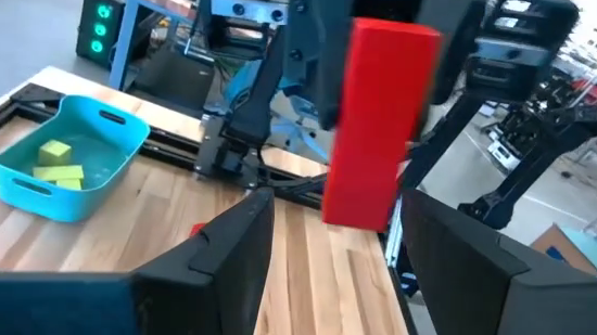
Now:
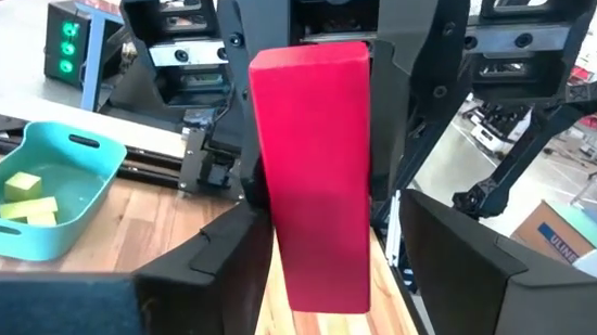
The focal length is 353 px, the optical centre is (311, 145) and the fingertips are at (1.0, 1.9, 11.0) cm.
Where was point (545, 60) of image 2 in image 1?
[525, 72]
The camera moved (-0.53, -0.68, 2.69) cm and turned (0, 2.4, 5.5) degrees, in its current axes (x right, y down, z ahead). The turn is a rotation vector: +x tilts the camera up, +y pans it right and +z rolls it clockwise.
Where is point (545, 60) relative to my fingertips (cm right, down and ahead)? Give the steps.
Same point in image 1: (525, 72)
Lens distortion: small
Without the rotation = (525, 72) rotated by (0, -2.4, -5.5) degrees = (498, 55)
Shift in x = 498 − 545 = -47 px
Pixels from centre = 498 − 311 = 187 px
Depth = (focal length × move right − pixels from centre × move ahead) ÷ shift = (353 × (-0.53) − 187 × 2.69) ÷ (-47) = (-187.09 − 503.03) ÷ (-47) = -690.12 ÷ (-47) = 14.7 cm
Right of the camera ≈ 9.9 cm
Down from the camera ≈ -3.6 cm
From the fingertips = (right, down, depth) − fingertips = (9.9, -3.6, 14.7) − (1.0, 1.9, 11.0) = (8.9, -5.5, 3.7) cm
Between the fingers? no
